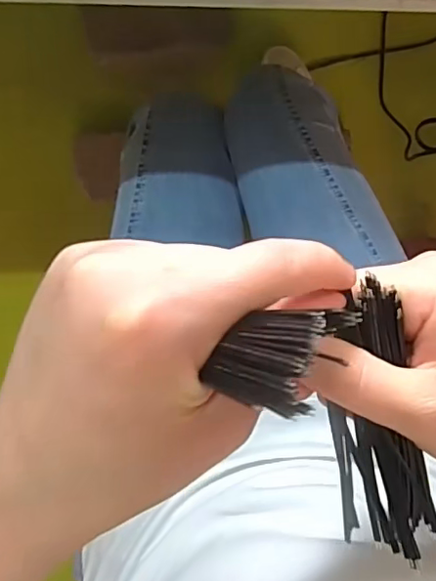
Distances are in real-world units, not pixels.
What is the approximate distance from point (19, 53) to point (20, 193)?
25.4 cm

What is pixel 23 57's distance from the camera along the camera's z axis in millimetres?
972

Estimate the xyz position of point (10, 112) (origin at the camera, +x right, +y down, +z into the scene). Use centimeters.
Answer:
(-37.0, -32.3, 100.6)

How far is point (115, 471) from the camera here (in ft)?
0.502

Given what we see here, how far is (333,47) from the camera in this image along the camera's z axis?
37.04 inches

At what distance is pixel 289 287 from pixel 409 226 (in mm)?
900

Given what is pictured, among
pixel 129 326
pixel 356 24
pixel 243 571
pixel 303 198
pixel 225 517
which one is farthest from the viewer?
pixel 356 24

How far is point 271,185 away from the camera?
485mm

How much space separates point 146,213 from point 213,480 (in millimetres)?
240

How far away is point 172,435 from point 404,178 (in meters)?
0.913

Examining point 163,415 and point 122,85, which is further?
point 122,85

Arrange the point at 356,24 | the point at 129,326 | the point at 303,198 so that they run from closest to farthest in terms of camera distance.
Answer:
the point at 129,326
the point at 303,198
the point at 356,24

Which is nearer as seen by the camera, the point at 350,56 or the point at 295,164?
the point at 295,164

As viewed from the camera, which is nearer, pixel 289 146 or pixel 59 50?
pixel 289 146

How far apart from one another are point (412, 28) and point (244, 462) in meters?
0.845

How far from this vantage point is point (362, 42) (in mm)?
936

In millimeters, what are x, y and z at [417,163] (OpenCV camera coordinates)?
(365, -231, 956)

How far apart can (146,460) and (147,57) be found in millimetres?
911

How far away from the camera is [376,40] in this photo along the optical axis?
93.3cm

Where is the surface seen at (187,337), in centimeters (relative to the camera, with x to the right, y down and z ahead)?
(-0.7, 1.1, 13.4)

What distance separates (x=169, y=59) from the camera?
947 millimetres

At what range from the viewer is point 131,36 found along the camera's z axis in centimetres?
91.1

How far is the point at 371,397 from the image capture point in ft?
0.558
